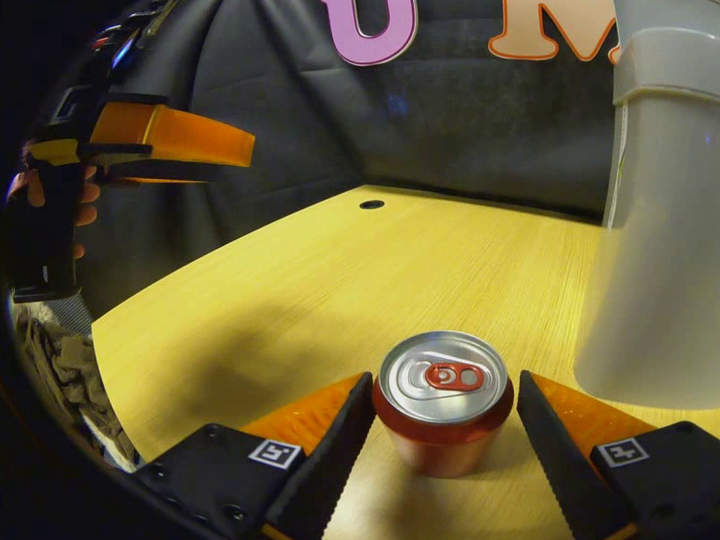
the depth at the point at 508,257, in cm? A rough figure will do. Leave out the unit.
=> 37
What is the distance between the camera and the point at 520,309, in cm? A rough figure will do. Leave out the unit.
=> 29
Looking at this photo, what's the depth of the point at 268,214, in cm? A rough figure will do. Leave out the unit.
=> 76
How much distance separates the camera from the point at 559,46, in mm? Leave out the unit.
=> 249
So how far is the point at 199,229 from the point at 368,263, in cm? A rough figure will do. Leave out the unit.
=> 51
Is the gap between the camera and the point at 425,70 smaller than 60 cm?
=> yes
